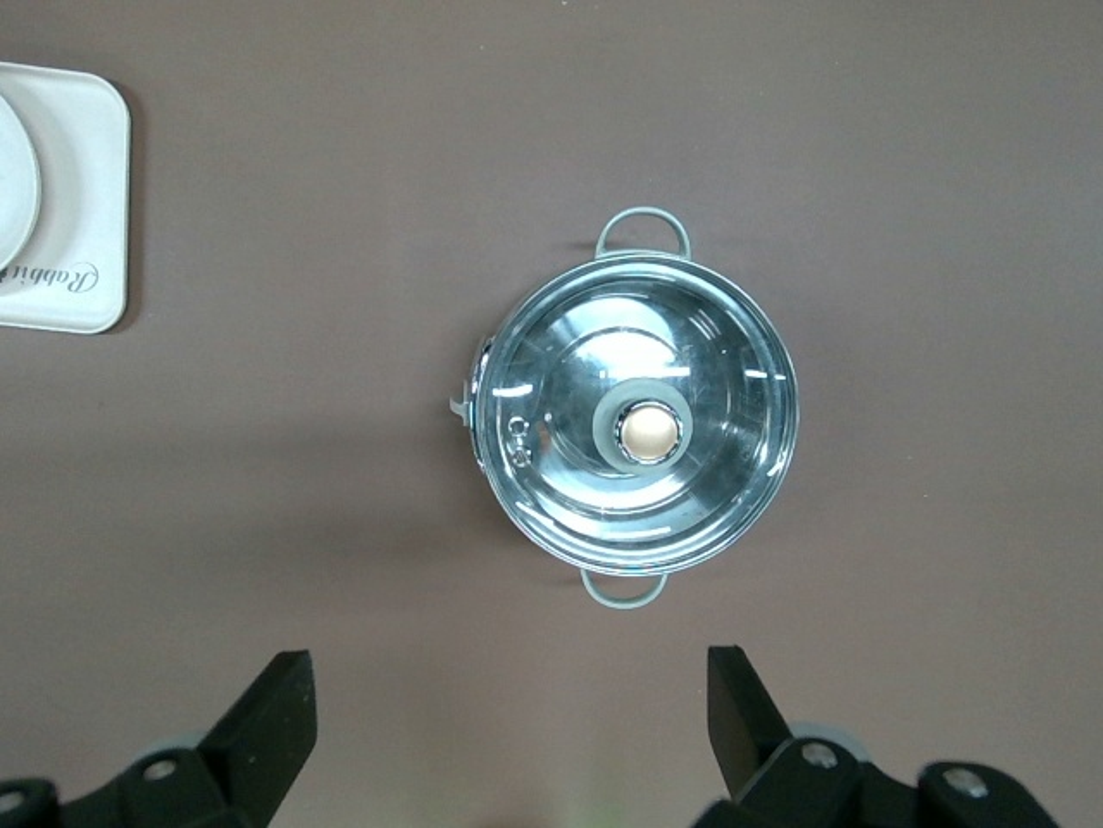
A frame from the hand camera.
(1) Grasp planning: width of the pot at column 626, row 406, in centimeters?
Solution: 24.3 centimeters
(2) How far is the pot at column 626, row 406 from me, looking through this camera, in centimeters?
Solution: 45.4 centimeters
